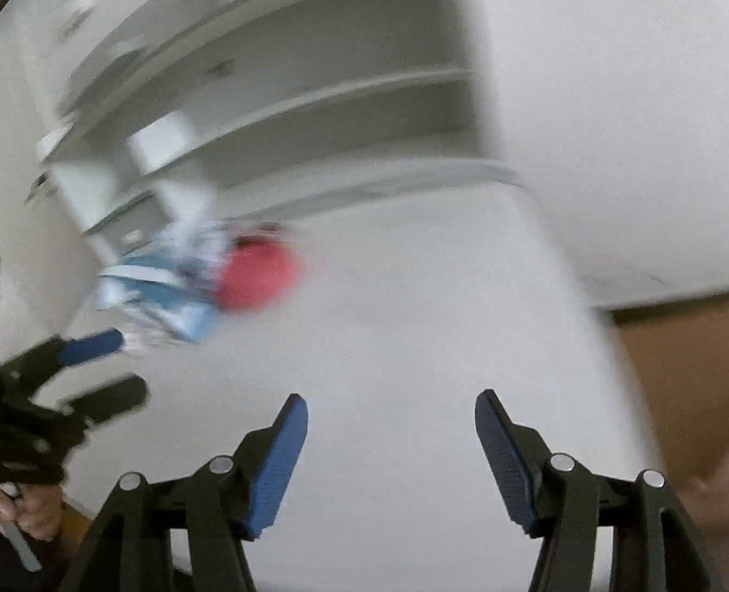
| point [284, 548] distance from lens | 0.138 m |
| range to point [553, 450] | 0.136 m |
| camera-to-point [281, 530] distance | 0.146 m |
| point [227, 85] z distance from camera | 0.450 m |
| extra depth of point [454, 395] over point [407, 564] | 0.059 m |
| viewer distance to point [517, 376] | 0.173 m |
